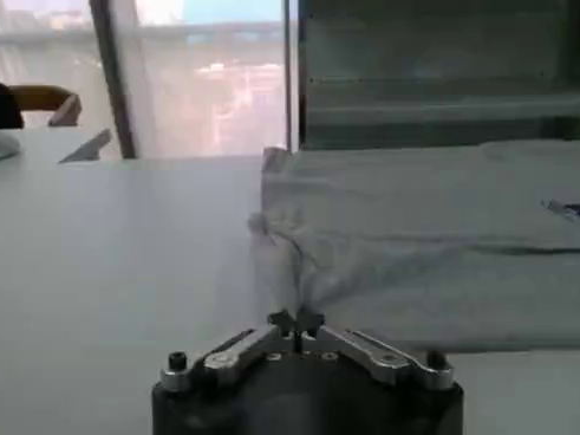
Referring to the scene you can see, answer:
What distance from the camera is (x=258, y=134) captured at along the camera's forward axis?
1.620 meters

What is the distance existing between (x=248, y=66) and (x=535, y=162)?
1.255 metres

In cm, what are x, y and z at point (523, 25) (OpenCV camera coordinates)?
(75.6, -62.2, 130.1)

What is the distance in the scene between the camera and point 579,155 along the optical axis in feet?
1.548

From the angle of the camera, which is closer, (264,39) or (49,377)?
(49,377)

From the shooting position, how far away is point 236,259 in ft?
0.930

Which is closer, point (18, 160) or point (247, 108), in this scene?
point (18, 160)

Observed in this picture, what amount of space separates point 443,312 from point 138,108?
1.609 meters

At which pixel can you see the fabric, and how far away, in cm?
(447, 238), 30.7 cm

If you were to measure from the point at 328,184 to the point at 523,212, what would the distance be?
17.3 centimetres

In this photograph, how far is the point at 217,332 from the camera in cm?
21.7

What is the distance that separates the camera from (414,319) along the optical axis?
8.73 inches

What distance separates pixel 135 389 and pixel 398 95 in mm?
1119

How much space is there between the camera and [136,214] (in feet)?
1.156

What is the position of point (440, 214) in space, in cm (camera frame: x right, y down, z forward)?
(13.0, -0.2, 34.6)

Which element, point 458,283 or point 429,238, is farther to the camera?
point 429,238

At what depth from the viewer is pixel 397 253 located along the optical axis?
0.928ft

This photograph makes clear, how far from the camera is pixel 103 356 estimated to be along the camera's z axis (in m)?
0.201
